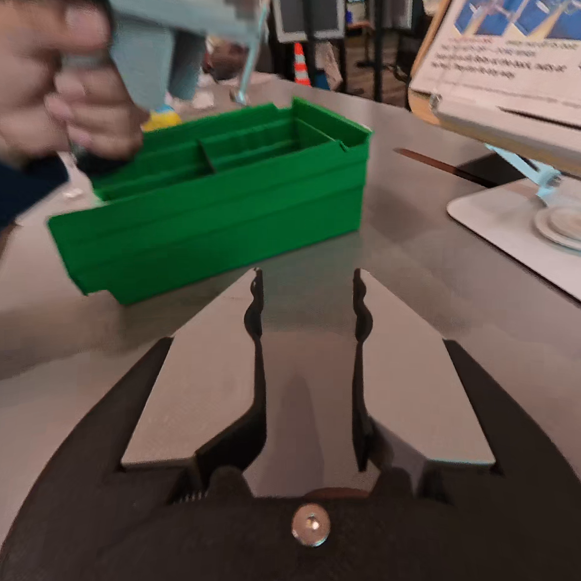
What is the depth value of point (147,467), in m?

0.06m

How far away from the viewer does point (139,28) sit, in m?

0.17m

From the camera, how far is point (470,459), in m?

0.06m

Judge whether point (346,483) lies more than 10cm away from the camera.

yep

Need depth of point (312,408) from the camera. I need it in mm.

211mm

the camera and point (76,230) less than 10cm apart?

nope

